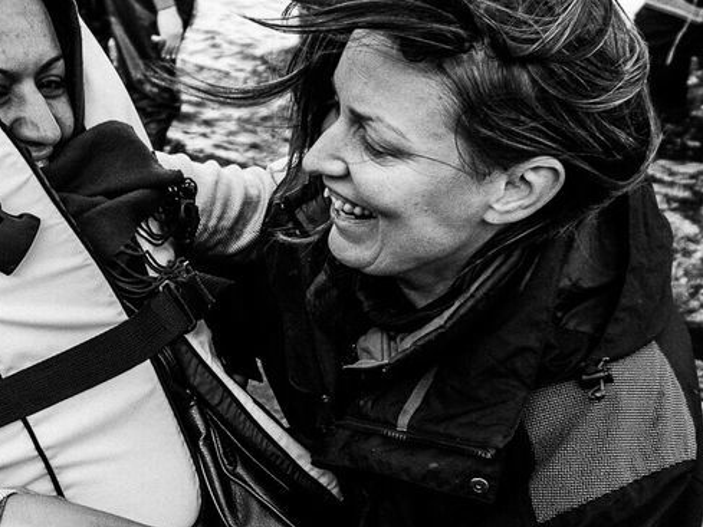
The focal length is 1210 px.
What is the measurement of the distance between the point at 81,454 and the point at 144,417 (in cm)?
11

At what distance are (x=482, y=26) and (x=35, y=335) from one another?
718mm

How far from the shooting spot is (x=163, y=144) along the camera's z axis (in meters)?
7.90

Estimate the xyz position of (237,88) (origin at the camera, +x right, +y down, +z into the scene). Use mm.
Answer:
(-192, -294, 2049)

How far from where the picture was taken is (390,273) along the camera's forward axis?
186 centimetres

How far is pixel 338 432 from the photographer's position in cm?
179

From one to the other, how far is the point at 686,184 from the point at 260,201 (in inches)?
268

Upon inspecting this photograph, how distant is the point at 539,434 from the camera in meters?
1.73

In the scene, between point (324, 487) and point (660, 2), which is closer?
point (324, 487)

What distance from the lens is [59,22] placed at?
1.88 metres

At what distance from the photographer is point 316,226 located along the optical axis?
6.76ft

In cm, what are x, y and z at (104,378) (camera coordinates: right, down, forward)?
(-33, 15, 159)

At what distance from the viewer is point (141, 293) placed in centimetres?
168

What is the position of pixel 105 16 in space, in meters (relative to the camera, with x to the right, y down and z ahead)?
(-1.74, -1.75, 8.51)

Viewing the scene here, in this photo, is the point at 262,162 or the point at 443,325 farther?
the point at 262,162

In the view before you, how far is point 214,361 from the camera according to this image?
185cm

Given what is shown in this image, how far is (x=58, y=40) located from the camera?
1.87m

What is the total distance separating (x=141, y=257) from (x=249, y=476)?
38 centimetres

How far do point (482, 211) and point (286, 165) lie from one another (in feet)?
1.84

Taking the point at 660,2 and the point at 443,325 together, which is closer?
the point at 443,325

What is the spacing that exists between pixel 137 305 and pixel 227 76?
864cm
